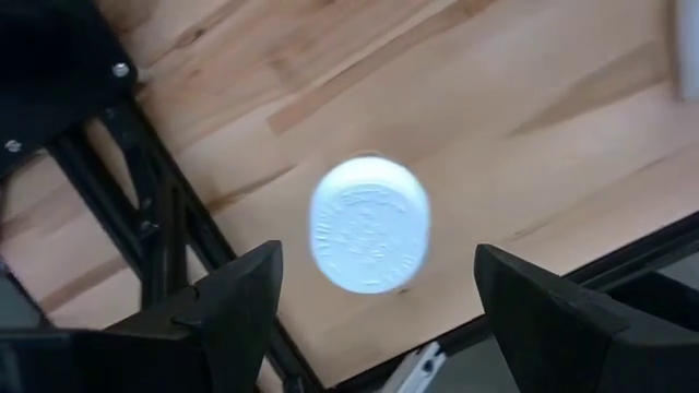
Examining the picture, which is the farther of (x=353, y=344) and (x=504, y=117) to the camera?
(x=353, y=344)

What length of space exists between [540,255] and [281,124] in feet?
0.762

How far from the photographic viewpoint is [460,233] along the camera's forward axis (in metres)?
0.285

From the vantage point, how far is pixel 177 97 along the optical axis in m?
0.277

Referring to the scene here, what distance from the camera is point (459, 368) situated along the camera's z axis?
311mm

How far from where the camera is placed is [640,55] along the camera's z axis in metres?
0.251

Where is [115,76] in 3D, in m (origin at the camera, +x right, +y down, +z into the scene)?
(-0.169, -0.088, 0.251)

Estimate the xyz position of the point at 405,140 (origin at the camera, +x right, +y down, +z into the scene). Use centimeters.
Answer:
(4.2, -4.6, 27.3)

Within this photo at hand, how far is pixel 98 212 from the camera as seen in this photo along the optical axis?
0.900 ft

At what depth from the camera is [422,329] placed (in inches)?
11.98

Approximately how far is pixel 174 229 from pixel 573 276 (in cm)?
30.9

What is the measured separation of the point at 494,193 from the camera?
27.7 cm

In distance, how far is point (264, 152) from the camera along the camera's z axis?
28.2 centimetres

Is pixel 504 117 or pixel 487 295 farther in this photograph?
pixel 504 117

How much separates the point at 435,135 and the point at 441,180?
0.116 feet

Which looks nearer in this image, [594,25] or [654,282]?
[594,25]

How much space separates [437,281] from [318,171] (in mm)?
133

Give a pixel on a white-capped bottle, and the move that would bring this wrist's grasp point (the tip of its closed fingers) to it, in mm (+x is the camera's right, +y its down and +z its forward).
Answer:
(369, 225), offset (-2, -8, 42)
